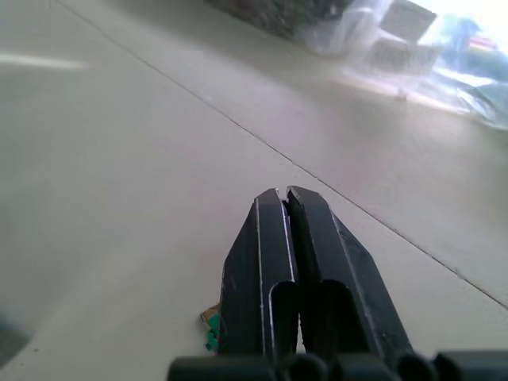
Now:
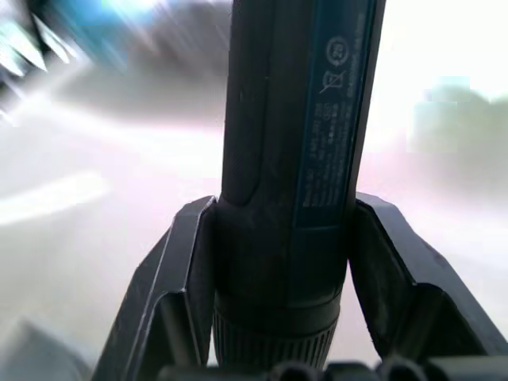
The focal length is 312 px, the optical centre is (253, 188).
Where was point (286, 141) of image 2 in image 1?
moved
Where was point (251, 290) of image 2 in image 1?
moved
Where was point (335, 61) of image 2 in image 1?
moved
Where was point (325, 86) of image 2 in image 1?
moved
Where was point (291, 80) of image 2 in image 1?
moved
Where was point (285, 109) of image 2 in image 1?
moved
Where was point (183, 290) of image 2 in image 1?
on the gripper
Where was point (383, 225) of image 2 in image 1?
on the gripper
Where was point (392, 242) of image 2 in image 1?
on the gripper
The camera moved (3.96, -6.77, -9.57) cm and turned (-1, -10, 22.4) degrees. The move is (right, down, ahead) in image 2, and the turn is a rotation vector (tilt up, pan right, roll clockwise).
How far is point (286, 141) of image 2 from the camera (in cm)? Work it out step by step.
Same point in image 1: it moved, so can't triangulate
Estimated depth ≈ 6.5 cm
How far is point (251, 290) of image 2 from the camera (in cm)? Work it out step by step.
Same point in image 1: it moved, so can't triangulate
Estimated depth ≈ 7.8 cm
